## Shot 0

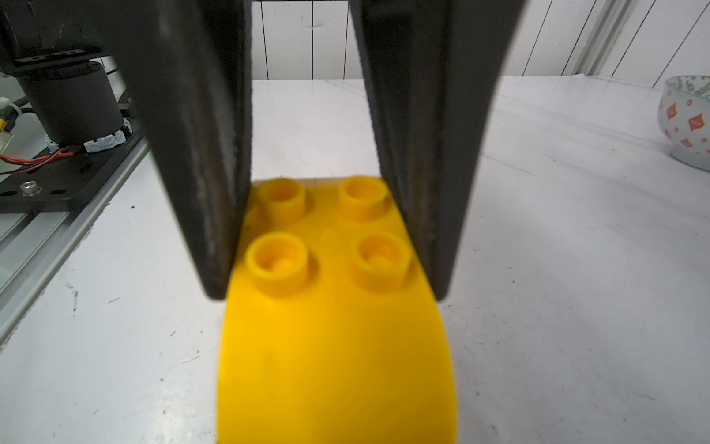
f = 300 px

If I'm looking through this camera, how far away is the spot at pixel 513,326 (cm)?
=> Around 16.4 centimetres.
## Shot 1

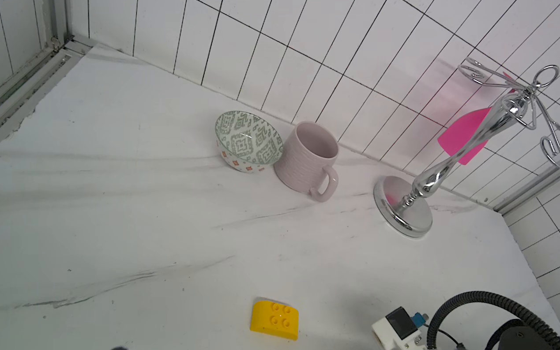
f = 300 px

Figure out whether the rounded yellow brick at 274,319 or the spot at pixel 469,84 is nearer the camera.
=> The nearer one is the rounded yellow brick at 274,319.
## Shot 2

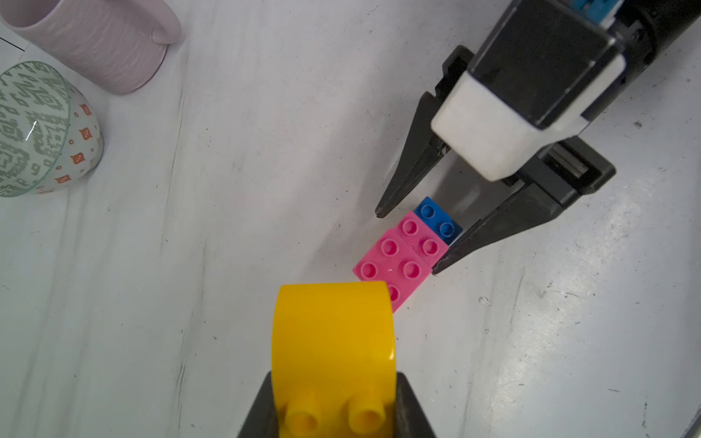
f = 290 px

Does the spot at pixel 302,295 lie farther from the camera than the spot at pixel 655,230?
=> No
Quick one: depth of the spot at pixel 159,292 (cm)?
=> The depth is 26.1 centimetres.
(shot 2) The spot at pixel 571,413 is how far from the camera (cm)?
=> The camera is 20.1 centimetres from the spot at pixel 571,413.
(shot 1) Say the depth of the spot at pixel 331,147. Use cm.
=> Somewhere near 53.0 centimetres.
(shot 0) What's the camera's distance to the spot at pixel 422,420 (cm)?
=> It's about 5.0 centimetres away.
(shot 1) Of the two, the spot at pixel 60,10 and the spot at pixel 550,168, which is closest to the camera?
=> Should be the spot at pixel 60,10.
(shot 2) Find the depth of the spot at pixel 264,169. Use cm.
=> The depth is 25.6 centimetres.
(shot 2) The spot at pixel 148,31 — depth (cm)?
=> Around 27.1 centimetres.
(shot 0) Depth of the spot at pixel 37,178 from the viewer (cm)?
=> It's about 20.4 centimetres away.
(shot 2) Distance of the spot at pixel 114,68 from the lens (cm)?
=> Its depth is about 26.9 centimetres.
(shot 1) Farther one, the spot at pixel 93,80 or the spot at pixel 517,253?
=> The spot at pixel 517,253 is the farther one.
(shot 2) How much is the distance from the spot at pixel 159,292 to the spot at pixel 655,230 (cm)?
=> The distance is about 38.6 centimetres.
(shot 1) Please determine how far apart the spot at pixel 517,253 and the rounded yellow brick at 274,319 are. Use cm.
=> 76.3 centimetres or so.
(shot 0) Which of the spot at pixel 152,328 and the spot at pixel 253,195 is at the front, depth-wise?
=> The closer one is the spot at pixel 253,195.
